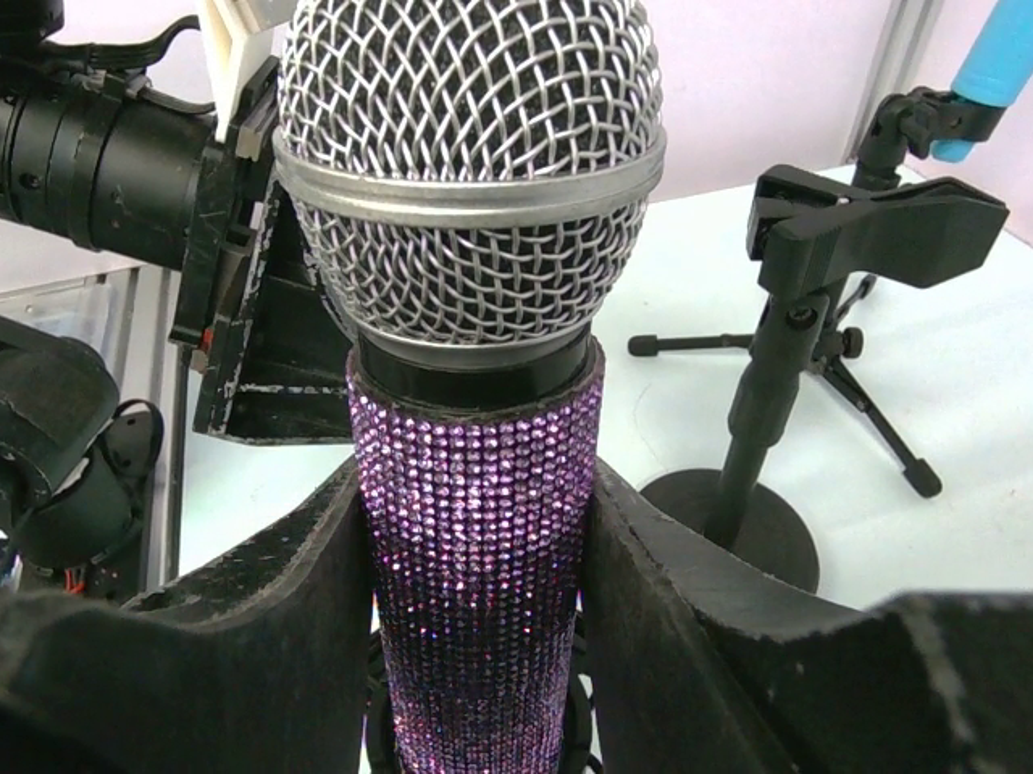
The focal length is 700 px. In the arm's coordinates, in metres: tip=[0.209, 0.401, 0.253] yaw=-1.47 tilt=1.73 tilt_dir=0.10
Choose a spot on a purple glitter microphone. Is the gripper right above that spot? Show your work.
Purple glitter microphone: at (476, 565)
Where the gripper would land: below the image
Gap right in the image ≈ 0.002 m
Gap up in the image ≈ -0.039 m (measured parallel to the ground, though from here the point appears above the landing spot)
Image right, in the arm's axes = (cos(yaw), sin(yaw)) = (cos(-1.47), sin(-1.47)) = (0.101, -0.995)
Image up, in the arm's axes = (-sin(yaw), cos(yaw)) = (0.995, 0.101)
Move = gap right × image right + gap up × image up = 0.002 × (0.101, -0.995) + (-0.039) × (0.995, 0.101) = (-0.039, -0.006) m
Target = tip + move = (0.209, 0.401) + (-0.039, -0.006) = (0.170, 0.395) m
Length of the move = √((-0.039)² + (-0.006)²) = 0.039 m
Lined up (within 0.02 m)? 0.039 ≥ 0.02, so no
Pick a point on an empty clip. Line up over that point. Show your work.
Empty clip: at (872, 226)
Where the gripper would land: below the image
Gap right in the image ≈ 0.133 m
Gap up in the image ≈ 0.112 m
Image right, in the arm's axes = (cos(yaw), sin(yaw)) = (cos(-1.47), sin(-1.47)) = (0.101, -0.995)
Image up, in the arm's axes = (-sin(yaw), cos(yaw)) = (0.995, 0.101)
Move = gap right × image right + gap up × image up = 0.133 × (0.101, -0.995) + 0.112 × (0.995, 0.101) = (0.125, -0.121) m
Target = tip + move = (0.209, 0.401) + (0.125, -0.121) = (0.334, 0.280) m
Length of the move = √(0.125² + (-0.121)²) = 0.174 m
Lined up before moving (within 0.02 m)? 0.174 ≥ 0.02, so no
